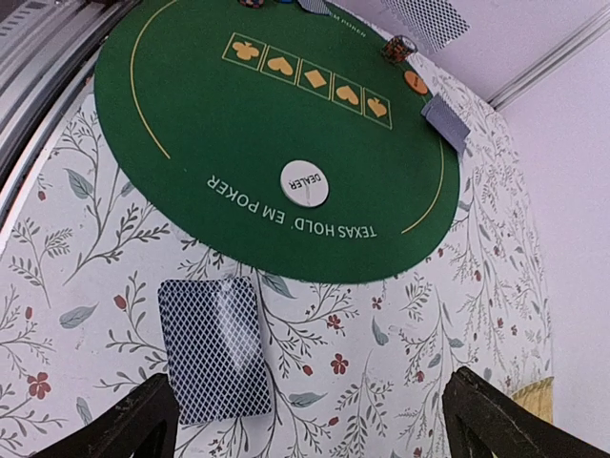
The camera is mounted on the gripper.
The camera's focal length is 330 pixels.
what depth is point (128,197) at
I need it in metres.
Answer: 0.222 metres from the camera.
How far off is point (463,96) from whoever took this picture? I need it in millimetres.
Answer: Estimated at 566 millimetres.
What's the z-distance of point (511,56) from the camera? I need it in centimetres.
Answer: Close to 55.7 centimetres.
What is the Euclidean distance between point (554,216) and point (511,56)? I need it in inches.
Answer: I'd say 14.4 inches.
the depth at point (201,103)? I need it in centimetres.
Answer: The camera is 27.9 centimetres from point (201,103).
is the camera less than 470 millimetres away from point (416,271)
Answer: Yes.
